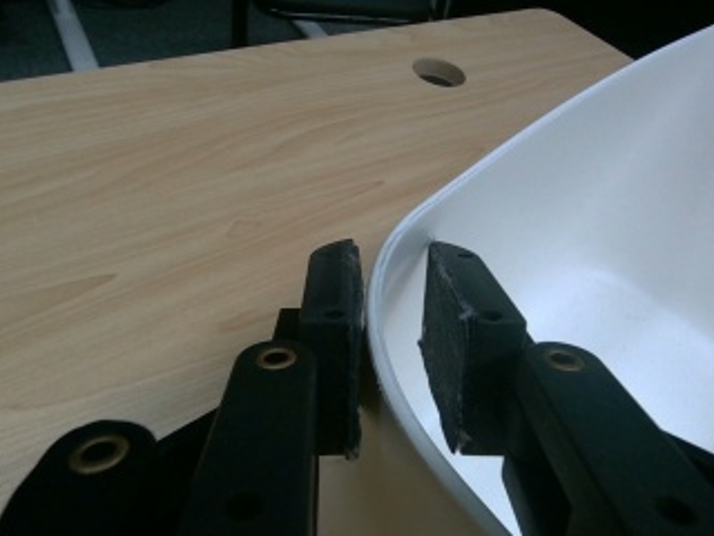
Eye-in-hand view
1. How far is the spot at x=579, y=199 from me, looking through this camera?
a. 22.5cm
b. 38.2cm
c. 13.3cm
a
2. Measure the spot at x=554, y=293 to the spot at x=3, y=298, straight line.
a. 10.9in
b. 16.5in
a
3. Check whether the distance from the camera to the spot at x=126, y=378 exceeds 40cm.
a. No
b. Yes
a
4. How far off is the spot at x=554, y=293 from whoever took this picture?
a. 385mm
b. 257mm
b
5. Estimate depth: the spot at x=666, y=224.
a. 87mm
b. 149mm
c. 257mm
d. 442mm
c
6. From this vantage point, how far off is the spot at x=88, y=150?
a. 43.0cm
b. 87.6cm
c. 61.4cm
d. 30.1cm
d
